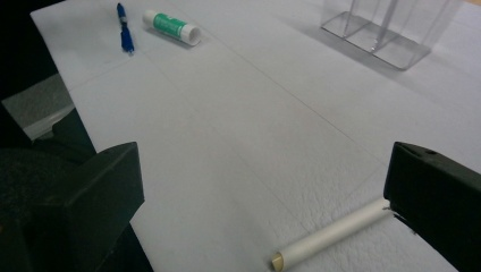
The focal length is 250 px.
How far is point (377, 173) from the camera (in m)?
0.210
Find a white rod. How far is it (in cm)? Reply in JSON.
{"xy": [290, 255], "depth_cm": 17.0}
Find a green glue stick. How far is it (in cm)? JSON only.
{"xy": [170, 26], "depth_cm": 33.2}
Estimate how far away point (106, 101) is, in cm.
29.0
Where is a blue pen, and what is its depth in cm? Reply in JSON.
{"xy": [127, 44], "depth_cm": 33.8}
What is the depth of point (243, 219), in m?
0.198
